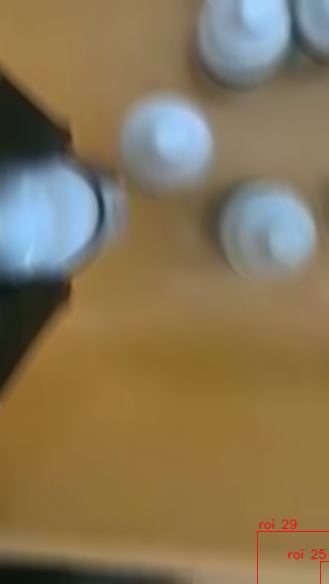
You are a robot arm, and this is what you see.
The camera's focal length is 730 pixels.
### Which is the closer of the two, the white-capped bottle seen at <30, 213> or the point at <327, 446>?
the white-capped bottle seen at <30, 213>

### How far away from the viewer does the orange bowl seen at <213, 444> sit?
~13.7 cm

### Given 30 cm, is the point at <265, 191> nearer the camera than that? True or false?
true

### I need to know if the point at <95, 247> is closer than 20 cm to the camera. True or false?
true

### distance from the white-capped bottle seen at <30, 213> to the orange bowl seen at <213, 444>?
~6.5 cm

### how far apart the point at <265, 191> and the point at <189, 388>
~4.3 cm

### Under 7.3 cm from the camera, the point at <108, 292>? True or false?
false

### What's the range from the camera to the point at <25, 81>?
~16.1 cm

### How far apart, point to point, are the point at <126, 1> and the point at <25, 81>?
~3.0 cm

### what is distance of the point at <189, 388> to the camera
~15.5 cm

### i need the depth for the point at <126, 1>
~15.9 cm

